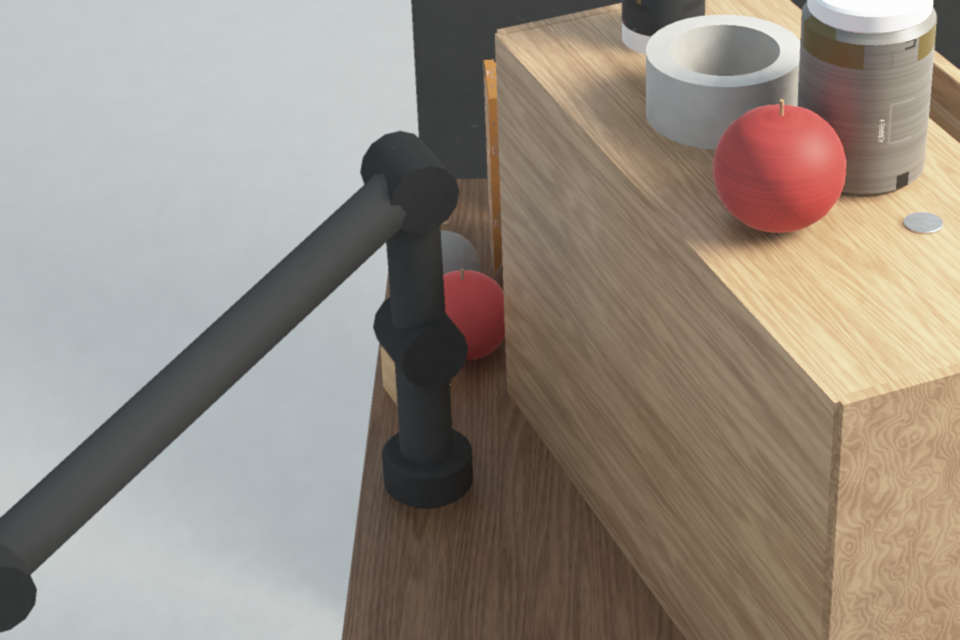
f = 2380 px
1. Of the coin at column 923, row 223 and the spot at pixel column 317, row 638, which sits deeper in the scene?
the spot at pixel column 317, row 638
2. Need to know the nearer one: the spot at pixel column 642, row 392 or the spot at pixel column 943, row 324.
the spot at pixel column 943, row 324
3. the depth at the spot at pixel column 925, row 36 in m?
1.49 m
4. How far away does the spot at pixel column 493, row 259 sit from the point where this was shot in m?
2.07 m
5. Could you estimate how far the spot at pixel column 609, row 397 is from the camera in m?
1.71 m
